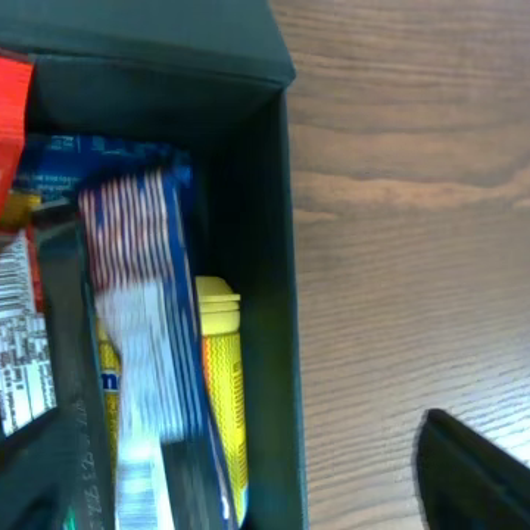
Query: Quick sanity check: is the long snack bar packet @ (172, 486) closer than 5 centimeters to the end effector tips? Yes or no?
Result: No
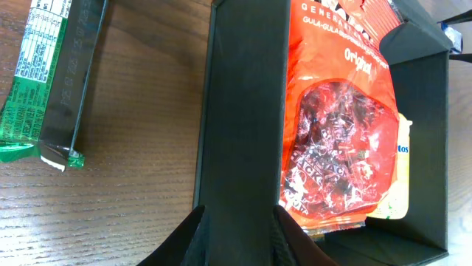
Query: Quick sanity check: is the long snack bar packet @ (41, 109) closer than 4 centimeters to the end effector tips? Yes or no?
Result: No
